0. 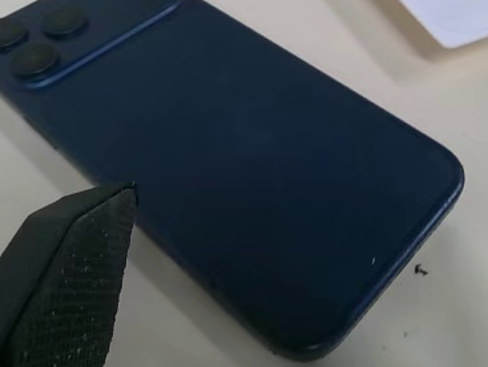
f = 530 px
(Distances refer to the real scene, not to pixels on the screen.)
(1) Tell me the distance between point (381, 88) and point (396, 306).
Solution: My estimate is 0.078 m.
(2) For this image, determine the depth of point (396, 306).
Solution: 0.122 m or so.
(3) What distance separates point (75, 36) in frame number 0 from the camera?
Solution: Somewhere near 0.169 m.
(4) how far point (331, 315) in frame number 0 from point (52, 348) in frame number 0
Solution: I'd say 0.061 m.
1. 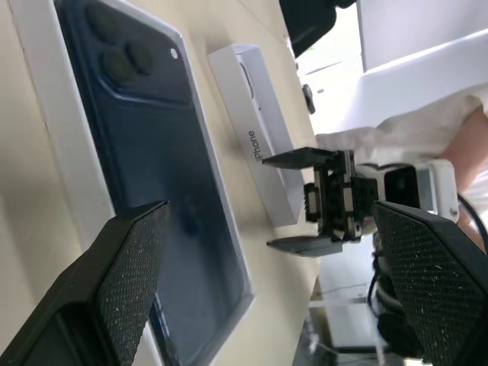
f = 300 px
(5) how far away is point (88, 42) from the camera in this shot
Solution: Looks like 0.128 m.
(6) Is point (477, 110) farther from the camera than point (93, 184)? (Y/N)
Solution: Y
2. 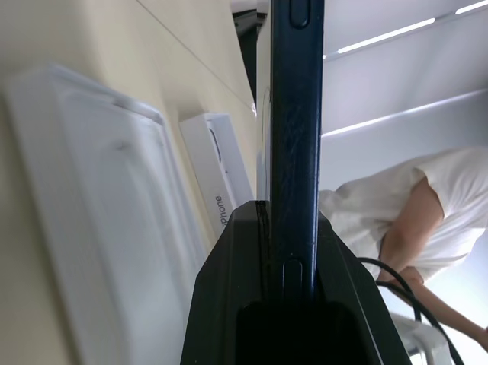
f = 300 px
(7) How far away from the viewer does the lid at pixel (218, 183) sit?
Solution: 0.282 m, roughly.
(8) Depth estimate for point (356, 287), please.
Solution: About 0.062 m from the camera.
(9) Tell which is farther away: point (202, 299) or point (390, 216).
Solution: The more distant is point (390, 216).
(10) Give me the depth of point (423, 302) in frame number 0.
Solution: Point (423, 302) in frame number 0 sits about 0.122 m away.
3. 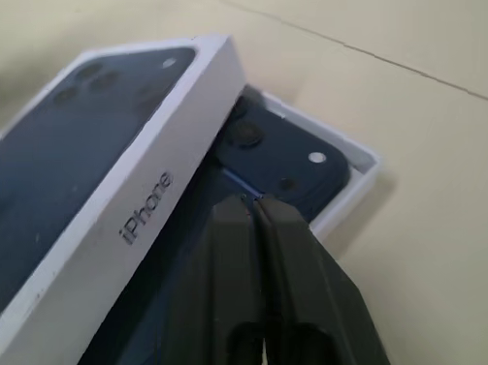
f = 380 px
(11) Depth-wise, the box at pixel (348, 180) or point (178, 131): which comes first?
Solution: That's point (178, 131).
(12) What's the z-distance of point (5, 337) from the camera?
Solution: Somewhere near 0.091 m.
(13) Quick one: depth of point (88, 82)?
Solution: Point (88, 82) sits about 0.174 m away.
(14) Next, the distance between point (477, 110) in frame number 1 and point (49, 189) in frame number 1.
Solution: Straight line: 0.959 m.
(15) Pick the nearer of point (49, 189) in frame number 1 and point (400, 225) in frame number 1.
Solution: Point (400, 225) in frame number 1 is closest.
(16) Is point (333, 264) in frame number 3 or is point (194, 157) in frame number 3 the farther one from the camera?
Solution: I think point (194, 157) in frame number 3.
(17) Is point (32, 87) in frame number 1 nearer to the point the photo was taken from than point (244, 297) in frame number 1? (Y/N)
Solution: Y
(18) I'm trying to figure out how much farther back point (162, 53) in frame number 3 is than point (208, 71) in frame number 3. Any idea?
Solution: It's 0.024 m deeper.
